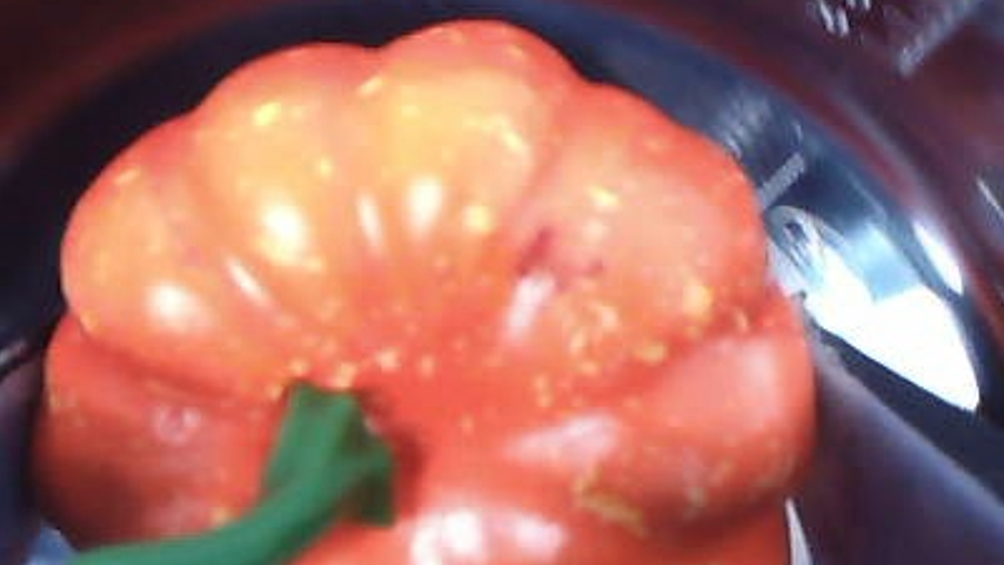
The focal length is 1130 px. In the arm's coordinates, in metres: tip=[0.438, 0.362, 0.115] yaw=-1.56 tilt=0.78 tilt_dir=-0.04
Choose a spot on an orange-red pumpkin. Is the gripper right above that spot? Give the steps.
Orange-red pumpkin: pixel (427, 355)
Going straight down, the gripper lands at: (420, 340)
Offset right in the image ≈ 0.000 m
Offset up in the image ≈ -0.008 m
Image right, in the arm's axes = (cos(yaw), sin(yaw)) = (cos(-1.56), sin(-1.56)) = (0.011, -1.000)
Image up, in the arm's axes = (-sin(yaw), cos(yaw)) = (1.000, 0.011)
Move = offset right × image right + offset up × image up = 0.000 × (0.011, -1.000) + (-0.008) × (1.000, 0.011) = (-0.008, 0.000) m
Target = tip + move = (0.438, 0.362) + (-0.008, 0.000) = (0.430, 0.362) m
Length of the move = √((-0.008)² + 0.000²) = 0.008 m
Lined up (within 0.02 m)? 0.008 < 0.02, so yes
